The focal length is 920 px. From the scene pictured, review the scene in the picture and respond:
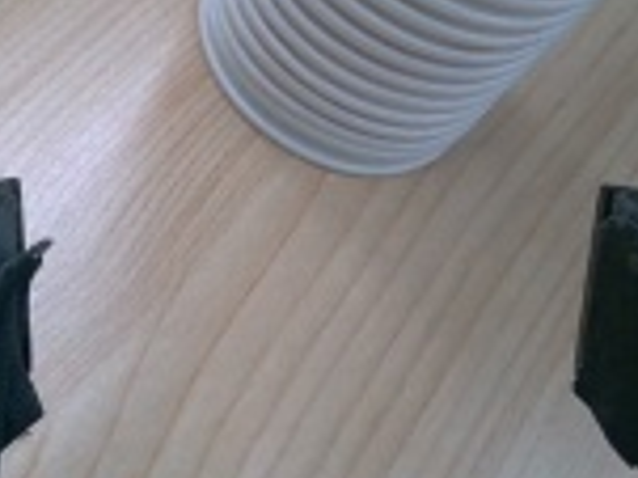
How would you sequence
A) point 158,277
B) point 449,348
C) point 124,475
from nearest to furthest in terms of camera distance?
point 124,475, point 158,277, point 449,348

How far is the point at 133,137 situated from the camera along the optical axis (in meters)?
0.193

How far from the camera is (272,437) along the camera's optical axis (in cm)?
17.5

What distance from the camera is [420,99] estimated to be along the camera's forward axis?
19.1cm

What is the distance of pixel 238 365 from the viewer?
0.588ft

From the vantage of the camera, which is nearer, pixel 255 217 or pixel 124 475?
pixel 124 475

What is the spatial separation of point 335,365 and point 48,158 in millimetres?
72

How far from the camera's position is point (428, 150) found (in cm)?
21.3

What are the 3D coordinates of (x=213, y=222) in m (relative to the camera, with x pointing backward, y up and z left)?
(-0.192, 0.004, 0.023)

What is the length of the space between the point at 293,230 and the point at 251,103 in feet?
0.099

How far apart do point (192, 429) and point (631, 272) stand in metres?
0.105

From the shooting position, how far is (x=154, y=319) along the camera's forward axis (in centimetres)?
17.6

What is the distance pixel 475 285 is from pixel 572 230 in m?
0.036

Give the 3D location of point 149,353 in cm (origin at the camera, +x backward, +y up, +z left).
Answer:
(-17.2, -2.2, 3.2)

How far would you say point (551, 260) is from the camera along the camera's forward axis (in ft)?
0.741

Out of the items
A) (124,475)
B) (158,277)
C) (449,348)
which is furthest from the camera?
(449,348)

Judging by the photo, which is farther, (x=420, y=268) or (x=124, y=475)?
(x=420, y=268)

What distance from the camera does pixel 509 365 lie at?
0.206 m

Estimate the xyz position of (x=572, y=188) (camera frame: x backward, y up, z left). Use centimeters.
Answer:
(-24.0, 1.3, -6.3)

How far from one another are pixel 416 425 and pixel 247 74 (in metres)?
0.082

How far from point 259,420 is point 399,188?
0.069m

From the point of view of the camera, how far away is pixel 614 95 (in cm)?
26.4

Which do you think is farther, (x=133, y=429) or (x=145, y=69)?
(x=145, y=69)
